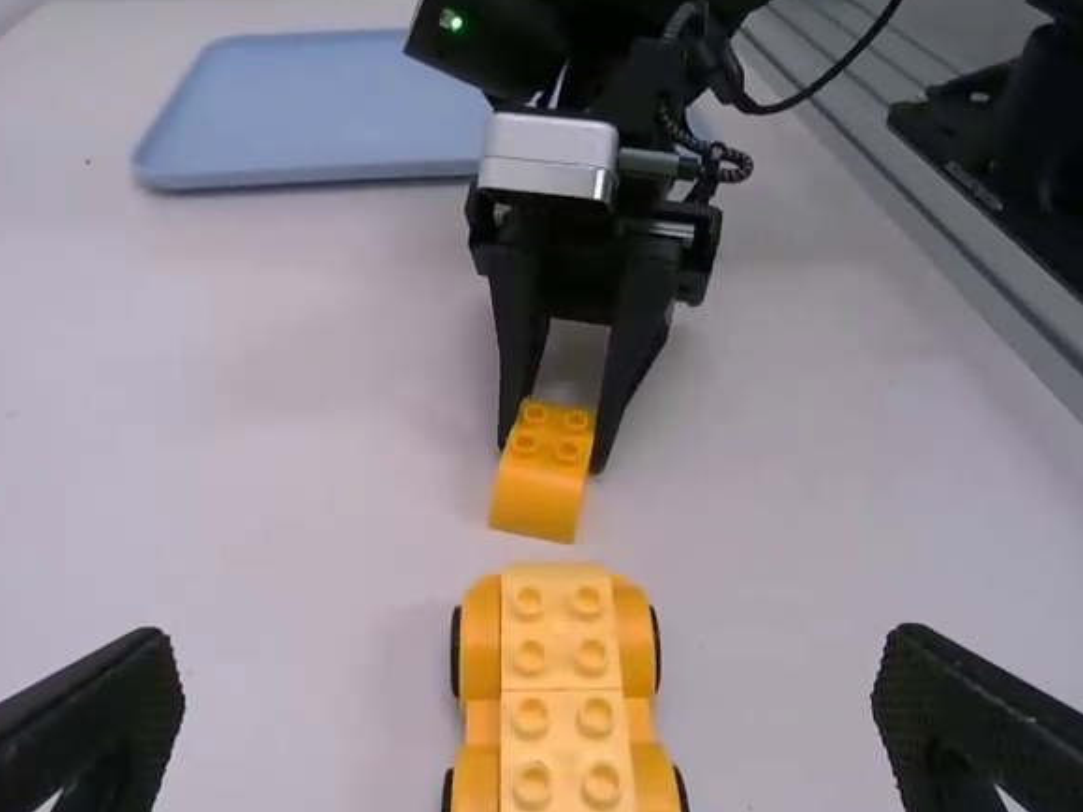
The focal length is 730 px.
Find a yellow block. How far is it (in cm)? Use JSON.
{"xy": [558, 605], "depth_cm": 20.5}
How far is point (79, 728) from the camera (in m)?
0.073
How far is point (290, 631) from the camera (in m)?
0.240
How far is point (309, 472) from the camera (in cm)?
29.0
